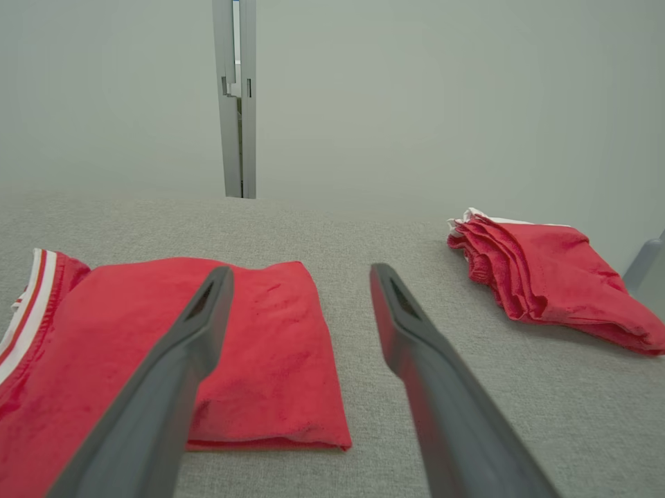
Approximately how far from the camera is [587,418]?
0.251 metres

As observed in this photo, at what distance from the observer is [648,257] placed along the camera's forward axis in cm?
89.6

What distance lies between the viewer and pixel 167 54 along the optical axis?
655mm

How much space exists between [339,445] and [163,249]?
253 mm

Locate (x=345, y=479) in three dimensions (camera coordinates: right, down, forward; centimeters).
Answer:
(0.7, 12.9, 19.2)

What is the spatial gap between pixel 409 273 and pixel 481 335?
0.292ft

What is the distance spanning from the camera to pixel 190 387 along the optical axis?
7.3 centimetres

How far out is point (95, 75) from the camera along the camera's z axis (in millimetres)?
670

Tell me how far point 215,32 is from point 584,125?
30.15 inches

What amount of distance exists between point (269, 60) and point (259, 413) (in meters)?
0.683

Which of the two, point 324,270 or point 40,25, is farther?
point 40,25

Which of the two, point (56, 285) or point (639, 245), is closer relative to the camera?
point (56, 285)

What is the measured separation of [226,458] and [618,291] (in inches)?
14.24

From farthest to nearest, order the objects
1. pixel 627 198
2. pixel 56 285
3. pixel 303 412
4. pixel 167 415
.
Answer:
pixel 627 198
pixel 56 285
pixel 303 412
pixel 167 415

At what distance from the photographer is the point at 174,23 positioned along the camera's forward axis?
2.063 feet

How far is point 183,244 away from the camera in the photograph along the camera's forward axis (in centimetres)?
35.0

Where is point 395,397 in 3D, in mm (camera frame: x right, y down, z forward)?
(42, 100, 238)

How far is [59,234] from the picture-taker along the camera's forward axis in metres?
0.341

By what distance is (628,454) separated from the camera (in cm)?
23.4

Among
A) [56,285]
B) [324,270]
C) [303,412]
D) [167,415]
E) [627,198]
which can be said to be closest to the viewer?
[167,415]

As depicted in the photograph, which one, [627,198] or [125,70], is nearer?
[125,70]

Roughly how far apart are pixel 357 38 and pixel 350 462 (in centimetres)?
69.7

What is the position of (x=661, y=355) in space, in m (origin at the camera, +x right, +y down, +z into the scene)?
(0.284, 0.093, 0.319)
